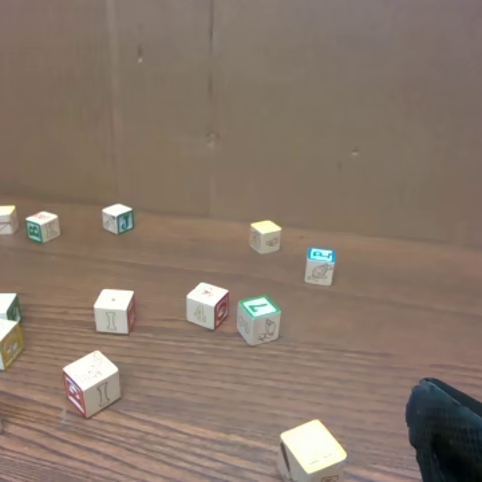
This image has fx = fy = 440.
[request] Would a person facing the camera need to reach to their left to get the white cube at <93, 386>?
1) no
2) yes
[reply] 1
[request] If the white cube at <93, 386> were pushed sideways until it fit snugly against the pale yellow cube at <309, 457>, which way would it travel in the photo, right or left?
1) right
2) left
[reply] 1
